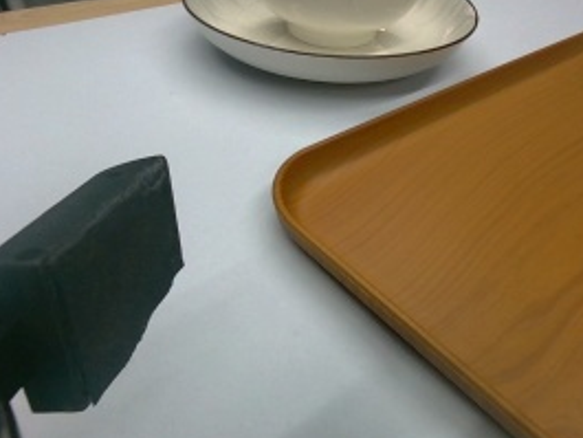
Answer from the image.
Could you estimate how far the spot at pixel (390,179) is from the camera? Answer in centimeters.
20.0 cm
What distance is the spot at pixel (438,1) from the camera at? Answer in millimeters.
318 mm
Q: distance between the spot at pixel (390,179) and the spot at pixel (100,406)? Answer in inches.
5.2 in
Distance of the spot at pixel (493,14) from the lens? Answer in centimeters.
37.6 cm
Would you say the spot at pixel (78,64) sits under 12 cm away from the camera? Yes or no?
No
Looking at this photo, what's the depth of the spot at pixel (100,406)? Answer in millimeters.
129 mm
